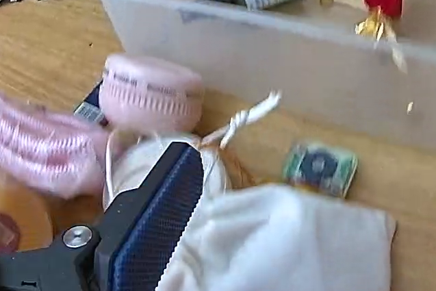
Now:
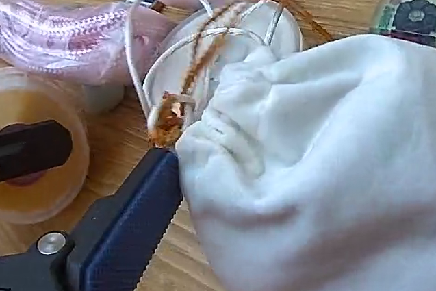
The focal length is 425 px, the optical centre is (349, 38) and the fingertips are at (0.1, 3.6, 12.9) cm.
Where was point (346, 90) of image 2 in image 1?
[259, 225]
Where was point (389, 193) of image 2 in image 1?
out of view
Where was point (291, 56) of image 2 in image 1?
[221, 196]
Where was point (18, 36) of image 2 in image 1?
[0, 142]
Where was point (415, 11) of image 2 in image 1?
[318, 161]
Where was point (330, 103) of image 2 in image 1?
[248, 233]
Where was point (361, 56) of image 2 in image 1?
[270, 203]
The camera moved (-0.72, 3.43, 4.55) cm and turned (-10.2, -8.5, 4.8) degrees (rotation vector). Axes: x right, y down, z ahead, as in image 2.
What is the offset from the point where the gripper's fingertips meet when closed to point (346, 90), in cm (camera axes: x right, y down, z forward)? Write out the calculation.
In image 1: (259, 225)
Lens distortion: too large to triangulate
Depth ~ 11.3 cm
Right of the camera = (x - centre x) * depth / focal length = (346 - 349) * 11.3 / 425 = -0.1 cm
Down from the camera = (y - centre y) * depth / focal length = (90 - 38) * 11.3 / 425 = 1.4 cm
Offset = (right, down, depth) - fingertips = (-0.1, 1.4, 11.3) - (0.1, 3.6, 12.9) = (-0.2, -2.2, -1.6) cm
If I closed now, would that point be between the fingertips? no
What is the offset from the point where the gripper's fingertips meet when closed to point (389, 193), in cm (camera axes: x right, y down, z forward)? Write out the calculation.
In image 1: out of view, so can't triangulate
Depth ~ 9.5 cm
Right of the camera = (x - centre x) * depth / focal length = (389 - 349) * 9.5 / 425 = 0.9 cm
Down from the camera = (y - centre y) * depth / focal length = (193 - 38) * 9.5 / 425 = 3.5 cm
Offset = (right, down, depth) - fingertips = (0.9, 3.5, 9.5) - (0.1, 3.6, 12.9) = (0.8, -0.1, -3.4) cm
If I closed now, would that point be between the fingertips? maybe
